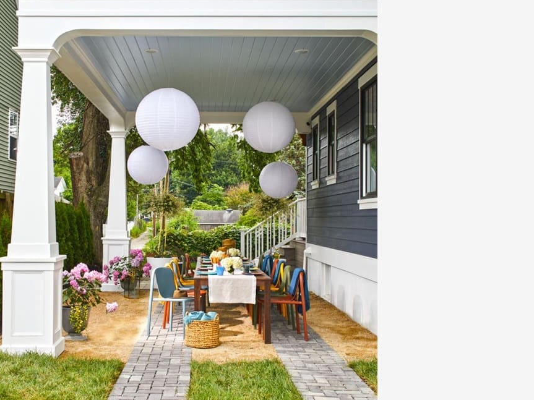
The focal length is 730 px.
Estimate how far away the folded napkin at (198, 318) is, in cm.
683.2
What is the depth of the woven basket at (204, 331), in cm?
675.8
